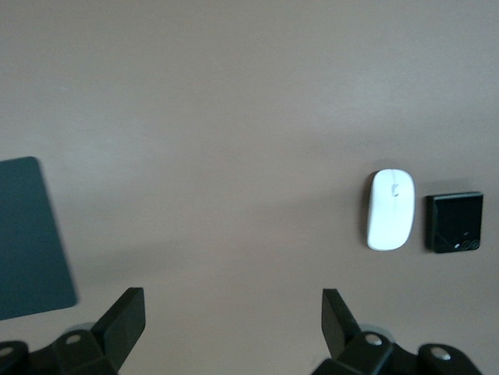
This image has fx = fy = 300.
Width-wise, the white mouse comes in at 2.4 inches.
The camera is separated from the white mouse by 15.8 inches.
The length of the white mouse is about 4.3 inches.
